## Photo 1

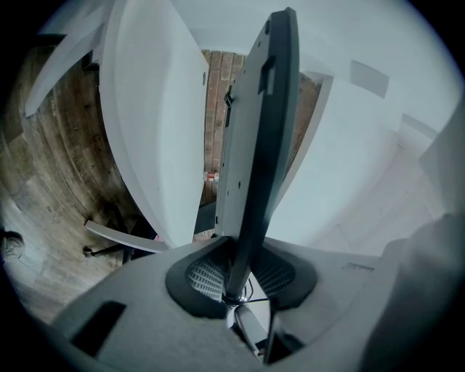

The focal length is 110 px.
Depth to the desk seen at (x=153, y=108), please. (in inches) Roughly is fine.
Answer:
6 inches.
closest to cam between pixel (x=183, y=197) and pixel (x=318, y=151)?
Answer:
Pixel (x=183, y=197).
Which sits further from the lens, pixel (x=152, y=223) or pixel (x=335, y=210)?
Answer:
Pixel (x=335, y=210).
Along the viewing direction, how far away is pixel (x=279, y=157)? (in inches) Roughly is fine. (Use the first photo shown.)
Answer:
2 inches.
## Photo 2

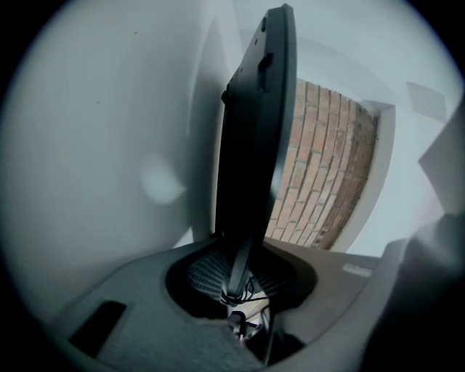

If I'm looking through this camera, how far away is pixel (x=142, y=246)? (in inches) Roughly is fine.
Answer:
3 inches.
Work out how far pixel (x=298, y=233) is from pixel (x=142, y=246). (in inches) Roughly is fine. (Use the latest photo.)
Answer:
29 inches.
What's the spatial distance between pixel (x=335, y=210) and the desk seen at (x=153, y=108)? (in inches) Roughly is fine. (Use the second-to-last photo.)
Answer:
72 inches.
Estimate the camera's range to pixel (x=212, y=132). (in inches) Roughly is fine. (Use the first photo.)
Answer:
28 inches.
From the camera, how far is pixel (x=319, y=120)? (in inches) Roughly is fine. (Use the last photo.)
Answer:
15 inches.
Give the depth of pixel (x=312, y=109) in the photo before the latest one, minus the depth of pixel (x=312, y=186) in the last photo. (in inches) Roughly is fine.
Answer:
5 inches.
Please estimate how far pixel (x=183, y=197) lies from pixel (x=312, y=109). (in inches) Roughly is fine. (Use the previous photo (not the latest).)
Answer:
40 inches.
